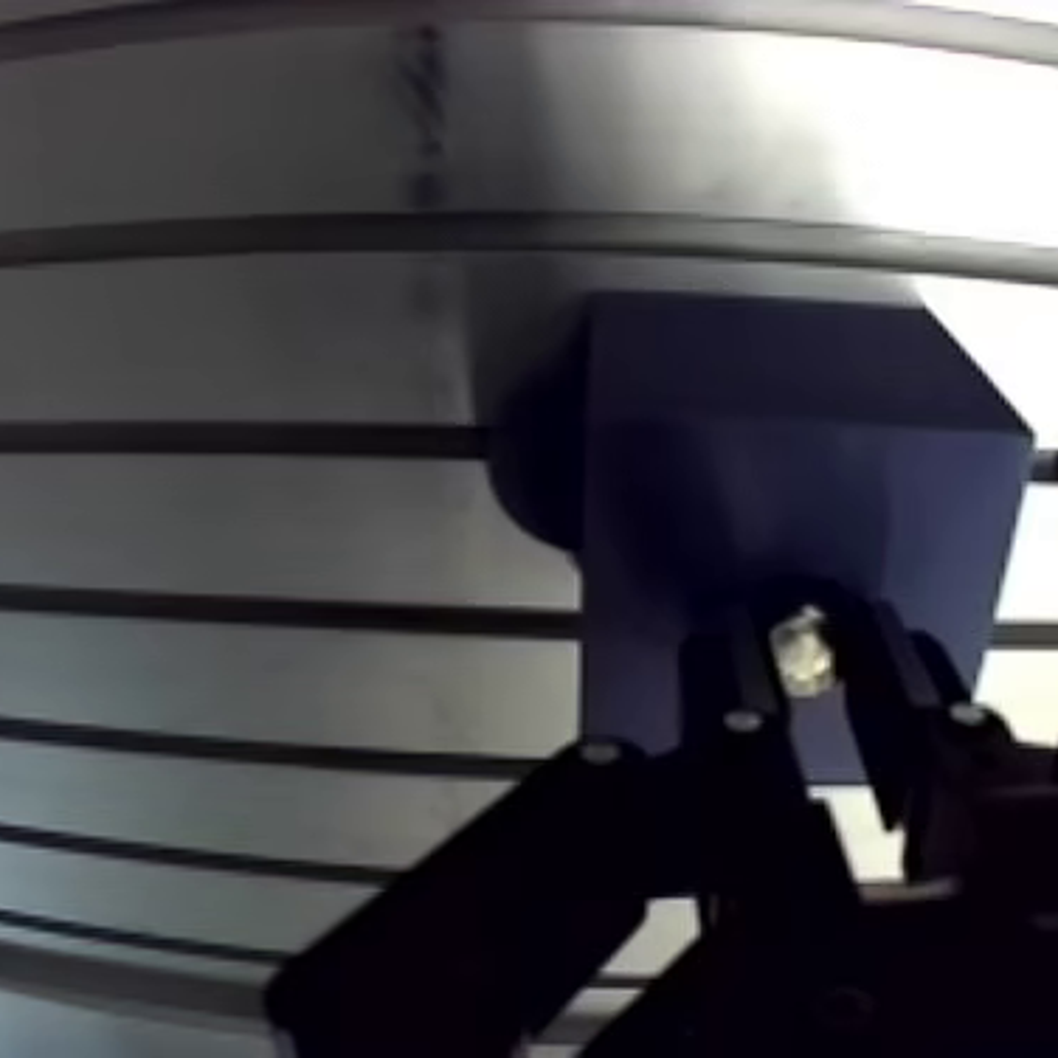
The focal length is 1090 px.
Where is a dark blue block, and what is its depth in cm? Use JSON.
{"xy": [803, 434], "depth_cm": 16.9}
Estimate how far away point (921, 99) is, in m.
0.205
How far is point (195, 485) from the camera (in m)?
0.252
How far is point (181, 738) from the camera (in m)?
0.300
